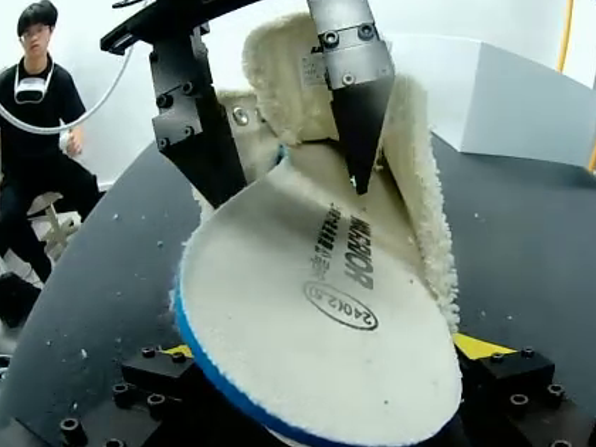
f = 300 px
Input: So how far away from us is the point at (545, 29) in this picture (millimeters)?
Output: Its depth is about 989 millimeters.
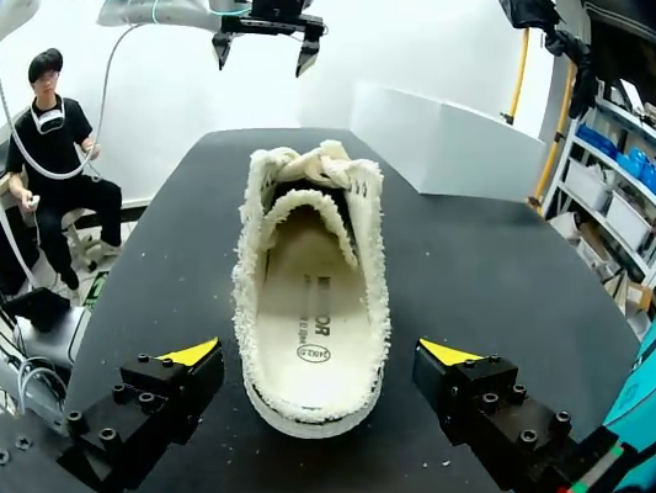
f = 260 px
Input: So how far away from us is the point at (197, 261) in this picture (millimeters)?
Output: Its depth is about 209 millimeters.
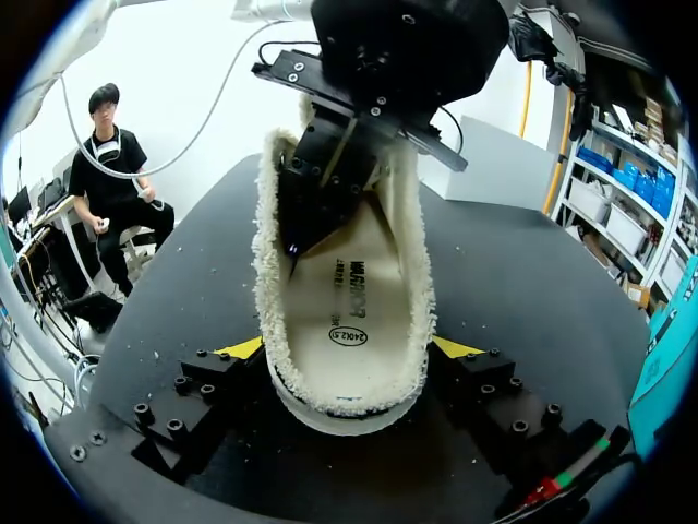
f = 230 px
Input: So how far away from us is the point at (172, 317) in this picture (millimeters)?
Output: Its depth is about 123 millimeters.
